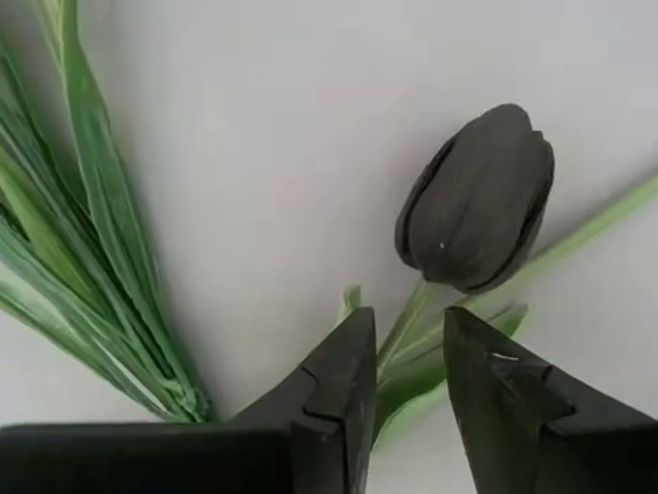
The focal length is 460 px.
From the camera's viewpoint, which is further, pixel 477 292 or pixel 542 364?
pixel 477 292

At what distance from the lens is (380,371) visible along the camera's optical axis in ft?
0.428

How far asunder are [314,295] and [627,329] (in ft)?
0.309

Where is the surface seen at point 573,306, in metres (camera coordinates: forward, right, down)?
(0.129, 0.072, 0.018)

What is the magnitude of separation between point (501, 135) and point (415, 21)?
4.3cm

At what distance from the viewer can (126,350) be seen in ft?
0.445

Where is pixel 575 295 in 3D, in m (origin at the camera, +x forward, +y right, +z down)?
(0.128, 0.073, 0.014)

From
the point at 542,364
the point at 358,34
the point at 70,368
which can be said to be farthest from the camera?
the point at 70,368

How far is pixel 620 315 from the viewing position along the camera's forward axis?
12.7 cm

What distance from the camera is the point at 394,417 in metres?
0.131

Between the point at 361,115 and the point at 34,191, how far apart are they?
9.0 centimetres

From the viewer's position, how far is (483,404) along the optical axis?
76 mm

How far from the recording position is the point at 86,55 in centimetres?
13.4

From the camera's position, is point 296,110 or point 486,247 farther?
point 296,110

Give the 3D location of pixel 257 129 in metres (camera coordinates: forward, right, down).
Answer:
(0.132, -0.020, -0.033)

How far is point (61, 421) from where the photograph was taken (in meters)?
0.155

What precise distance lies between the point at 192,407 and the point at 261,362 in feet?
0.077

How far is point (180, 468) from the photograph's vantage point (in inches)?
1.41

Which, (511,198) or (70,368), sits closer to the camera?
(511,198)

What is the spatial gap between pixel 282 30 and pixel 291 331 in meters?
0.087

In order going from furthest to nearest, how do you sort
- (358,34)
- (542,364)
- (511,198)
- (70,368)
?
(70,368) > (358,34) > (511,198) > (542,364)

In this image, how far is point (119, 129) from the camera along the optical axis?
13.7cm

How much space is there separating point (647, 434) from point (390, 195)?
9.8 centimetres
